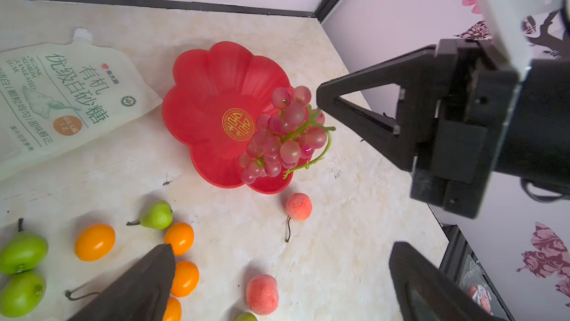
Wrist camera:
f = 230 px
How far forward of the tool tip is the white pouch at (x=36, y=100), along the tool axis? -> around 7.5 in
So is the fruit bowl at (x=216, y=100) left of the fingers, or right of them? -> left
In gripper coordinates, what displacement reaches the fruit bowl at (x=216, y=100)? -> left 4.2 in / down 2.1 in / forward 12.5 in
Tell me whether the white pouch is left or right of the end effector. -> left
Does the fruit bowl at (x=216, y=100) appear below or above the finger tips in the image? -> above
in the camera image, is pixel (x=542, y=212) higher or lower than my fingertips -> higher
